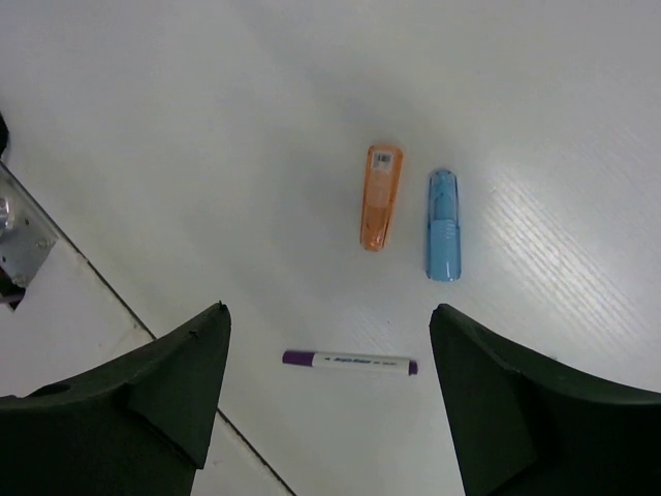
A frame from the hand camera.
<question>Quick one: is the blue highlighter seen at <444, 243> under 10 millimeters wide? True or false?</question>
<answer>false</answer>
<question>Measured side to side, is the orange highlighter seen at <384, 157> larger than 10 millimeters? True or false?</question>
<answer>true</answer>
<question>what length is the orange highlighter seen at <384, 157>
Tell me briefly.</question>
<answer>It measures roughly 84 millimeters.</answer>
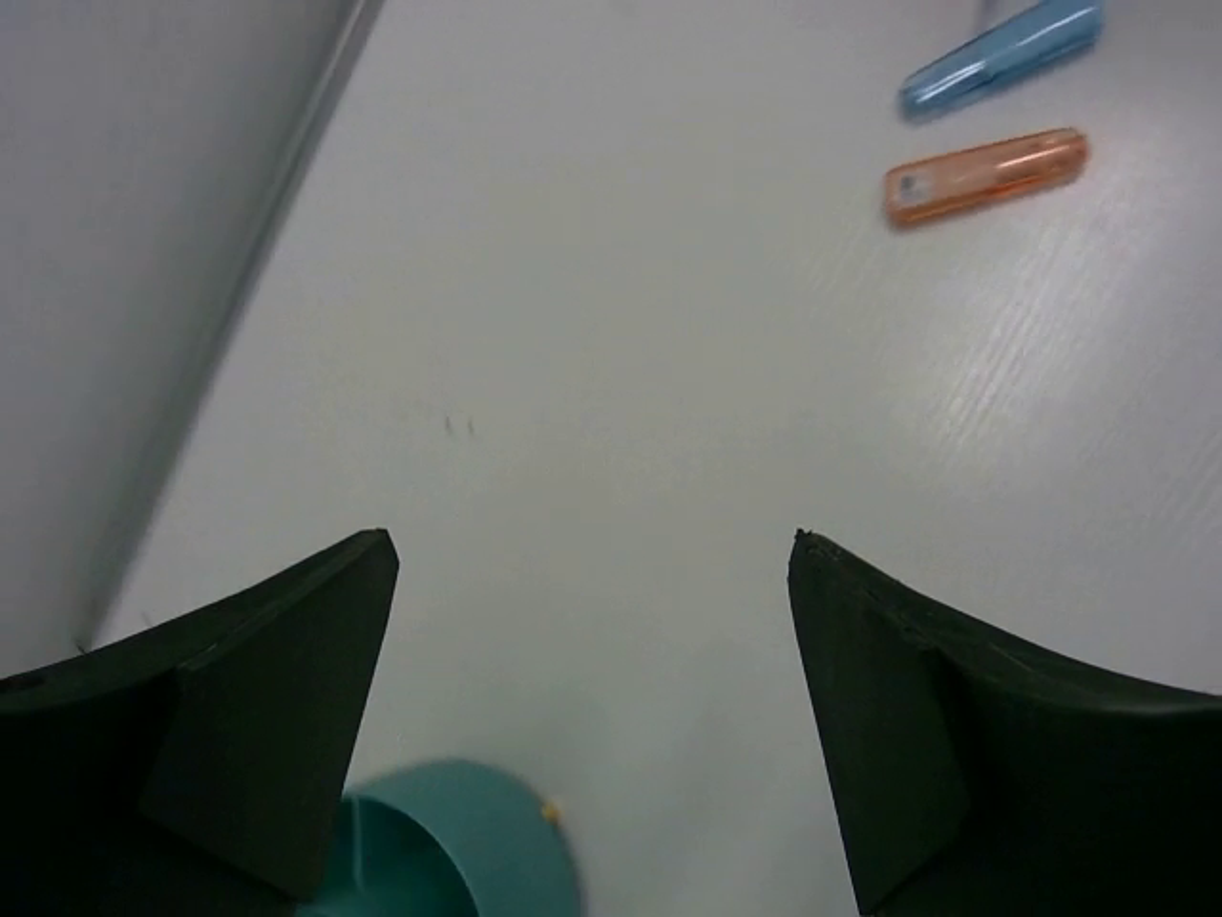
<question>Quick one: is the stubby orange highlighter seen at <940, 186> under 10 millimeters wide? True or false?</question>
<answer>false</answer>
